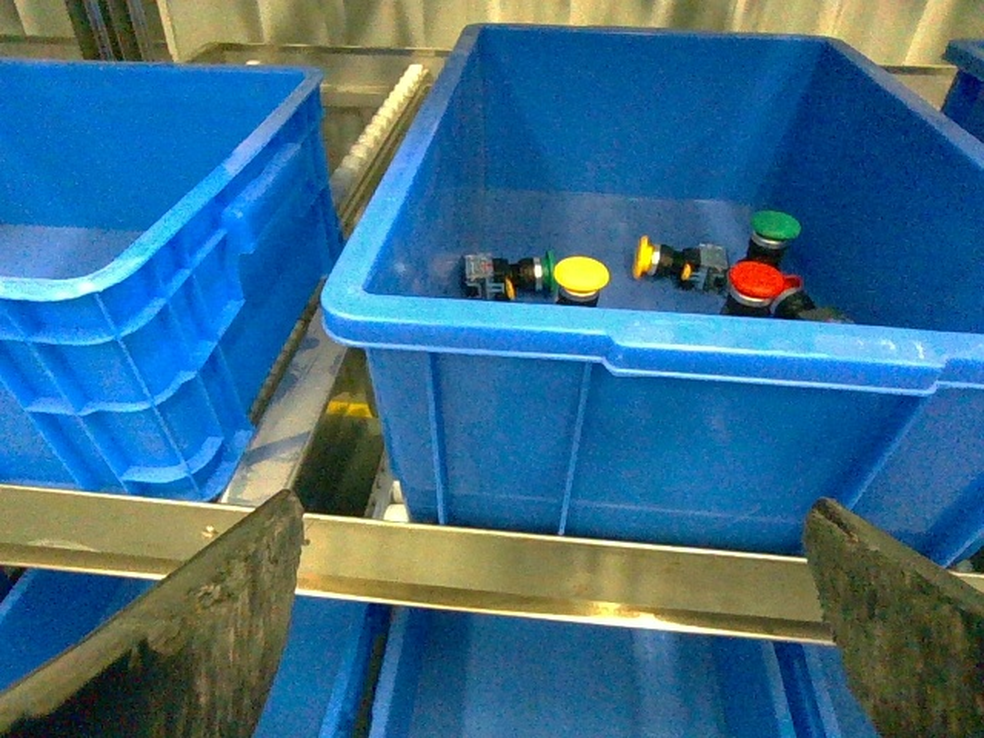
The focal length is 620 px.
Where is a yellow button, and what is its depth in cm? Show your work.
Pixel: (581, 275)
Endpoints: (555, 275), (609, 275)
Size in the image = 609 - 555 = 54 px
Actual size ~ 4.3 cm
Depth = focal length * actual size / size in the image = 620 * 4.3 / 54 = 49.4 cm
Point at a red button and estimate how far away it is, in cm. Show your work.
Pixel: (757, 280)
Endpoints: (731, 280), (784, 280)
Size in the image = 784 - 731 = 53 px
Actual size ~ 4.1 cm
Depth = focal length * actual size / size in the image = 620 * 4.1 / 53 = 48.0 cm
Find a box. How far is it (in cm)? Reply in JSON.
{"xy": [648, 415], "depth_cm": 26.3}
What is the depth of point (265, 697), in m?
0.086
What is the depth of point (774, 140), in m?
0.617
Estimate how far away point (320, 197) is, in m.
0.490
